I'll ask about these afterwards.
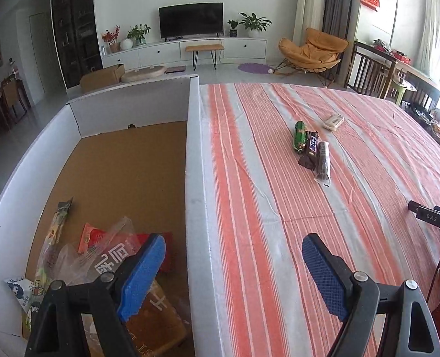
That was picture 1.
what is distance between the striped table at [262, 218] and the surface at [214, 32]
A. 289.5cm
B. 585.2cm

A. 289.5cm

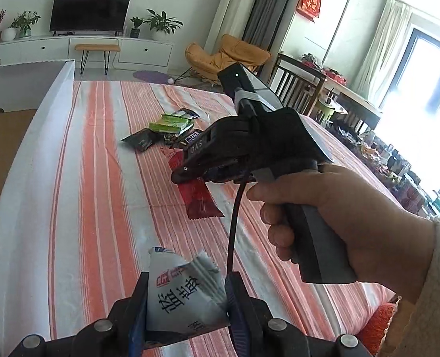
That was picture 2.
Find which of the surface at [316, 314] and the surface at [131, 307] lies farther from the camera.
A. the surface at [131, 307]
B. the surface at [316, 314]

B. the surface at [316, 314]

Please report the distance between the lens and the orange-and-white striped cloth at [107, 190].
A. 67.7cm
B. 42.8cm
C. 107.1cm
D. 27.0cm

D. 27.0cm

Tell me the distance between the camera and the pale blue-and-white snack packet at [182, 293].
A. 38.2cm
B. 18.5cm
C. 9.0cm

C. 9.0cm

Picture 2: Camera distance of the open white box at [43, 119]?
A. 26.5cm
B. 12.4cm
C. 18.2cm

C. 18.2cm

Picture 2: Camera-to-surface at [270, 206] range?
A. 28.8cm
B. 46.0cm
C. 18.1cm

C. 18.1cm

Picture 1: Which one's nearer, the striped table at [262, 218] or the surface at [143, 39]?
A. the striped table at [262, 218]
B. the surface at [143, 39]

A. the striped table at [262, 218]

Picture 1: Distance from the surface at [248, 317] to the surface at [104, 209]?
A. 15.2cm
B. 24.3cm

B. 24.3cm

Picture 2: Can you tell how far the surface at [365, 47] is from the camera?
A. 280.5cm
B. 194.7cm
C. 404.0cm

A. 280.5cm

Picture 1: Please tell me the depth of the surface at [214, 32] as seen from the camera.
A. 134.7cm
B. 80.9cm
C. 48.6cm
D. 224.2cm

D. 224.2cm

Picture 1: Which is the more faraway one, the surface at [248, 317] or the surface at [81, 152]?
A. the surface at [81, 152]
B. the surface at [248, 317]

A. the surface at [81, 152]

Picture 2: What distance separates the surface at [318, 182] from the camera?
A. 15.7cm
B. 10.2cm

A. 15.7cm

